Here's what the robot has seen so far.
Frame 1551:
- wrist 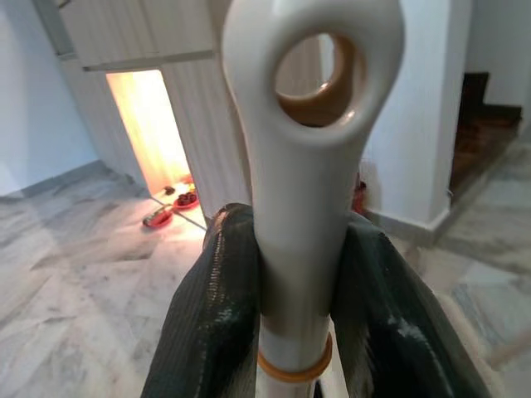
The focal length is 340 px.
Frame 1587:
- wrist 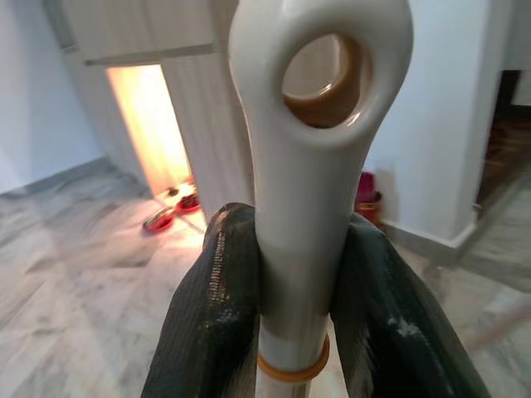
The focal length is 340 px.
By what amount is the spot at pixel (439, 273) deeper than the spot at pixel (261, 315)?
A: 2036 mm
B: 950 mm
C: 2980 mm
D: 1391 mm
B: 950 mm

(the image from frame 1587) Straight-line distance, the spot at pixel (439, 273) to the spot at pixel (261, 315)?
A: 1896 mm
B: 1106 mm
B: 1106 mm

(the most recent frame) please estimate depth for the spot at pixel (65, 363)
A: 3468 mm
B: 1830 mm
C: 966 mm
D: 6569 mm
C: 966 mm

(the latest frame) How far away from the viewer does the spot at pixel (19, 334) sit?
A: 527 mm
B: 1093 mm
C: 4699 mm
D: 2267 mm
B: 1093 mm

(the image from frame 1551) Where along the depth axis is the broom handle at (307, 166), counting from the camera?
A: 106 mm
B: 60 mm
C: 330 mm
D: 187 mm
B: 60 mm

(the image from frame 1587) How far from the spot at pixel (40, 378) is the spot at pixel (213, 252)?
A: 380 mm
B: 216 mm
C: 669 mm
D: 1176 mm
D: 1176 mm

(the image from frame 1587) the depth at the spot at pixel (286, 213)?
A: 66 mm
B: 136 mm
A: 66 mm

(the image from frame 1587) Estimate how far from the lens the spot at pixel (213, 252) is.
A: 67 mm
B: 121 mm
A: 67 mm

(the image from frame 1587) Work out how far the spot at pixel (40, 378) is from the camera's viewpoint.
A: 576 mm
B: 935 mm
B: 935 mm

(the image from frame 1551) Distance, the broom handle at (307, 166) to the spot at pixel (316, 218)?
11 mm

